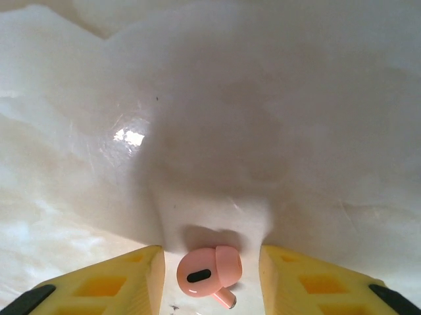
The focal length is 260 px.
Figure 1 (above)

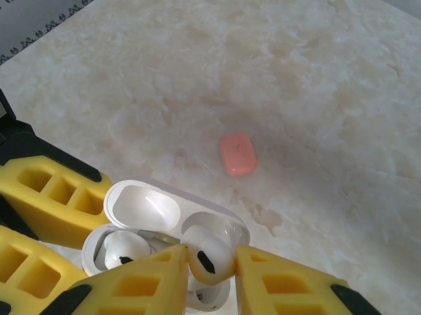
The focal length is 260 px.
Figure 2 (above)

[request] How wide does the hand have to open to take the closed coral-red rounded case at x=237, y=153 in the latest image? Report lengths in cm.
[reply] I'd estimate 4.5 centimeters.
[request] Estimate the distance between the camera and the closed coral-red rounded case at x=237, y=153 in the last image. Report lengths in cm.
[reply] That's 34.6 centimeters.
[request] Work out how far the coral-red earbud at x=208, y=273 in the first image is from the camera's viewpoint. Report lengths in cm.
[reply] Depth: 8.3 centimeters.
